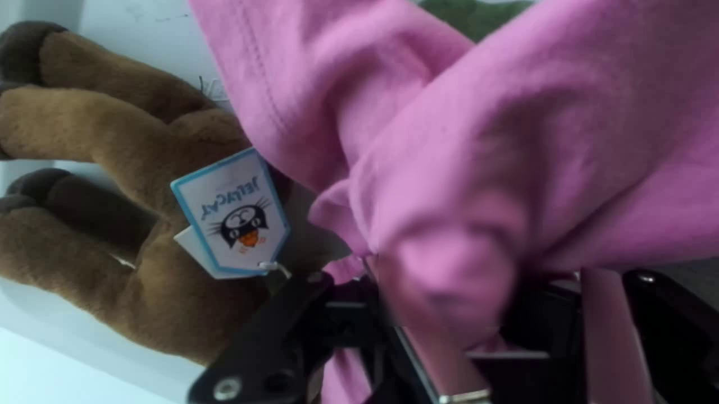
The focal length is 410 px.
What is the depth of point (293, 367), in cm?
8.6
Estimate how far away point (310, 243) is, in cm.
19.6
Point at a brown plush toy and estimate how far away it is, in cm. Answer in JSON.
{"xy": [98, 110], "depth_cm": 14.7}
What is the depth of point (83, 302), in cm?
16.6
